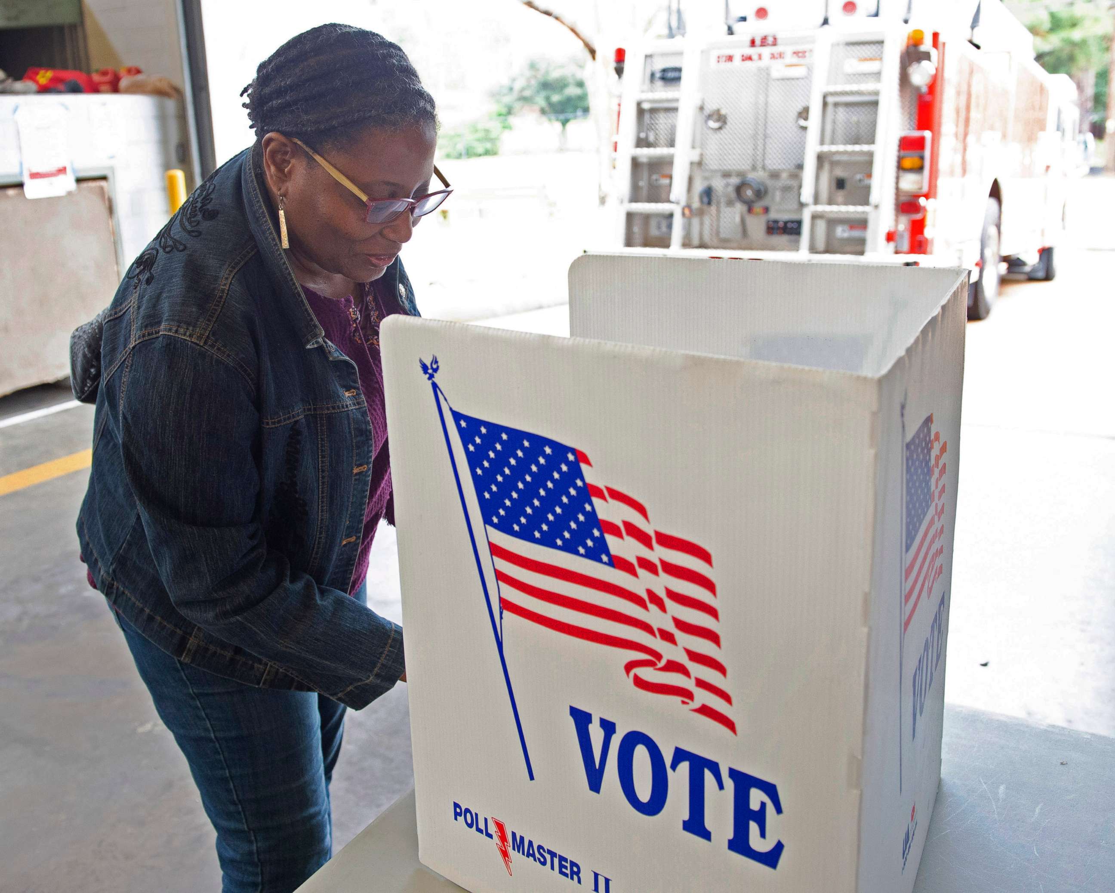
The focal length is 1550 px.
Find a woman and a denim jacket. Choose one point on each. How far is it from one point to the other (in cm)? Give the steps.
Woman: at (262, 439), depth ≈ 178.5 cm
Denim jacket: at (233, 457), depth ≈ 173.4 cm
Gap in the image plane ≈ 3.0 cm
Depth gap = 178.5 − 173.4 = 5.1 cm
Total distance = √(gap in the image plane² + depth gap²) = √(3.0² + 5.1²) = 5.9 cm
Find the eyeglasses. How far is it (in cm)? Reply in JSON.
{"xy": [385, 204], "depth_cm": 184.5}
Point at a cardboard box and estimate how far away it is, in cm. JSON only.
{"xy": [682, 576], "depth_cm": 135.7}
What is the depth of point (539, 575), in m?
1.433
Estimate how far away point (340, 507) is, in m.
1.912
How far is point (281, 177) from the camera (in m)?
1.851
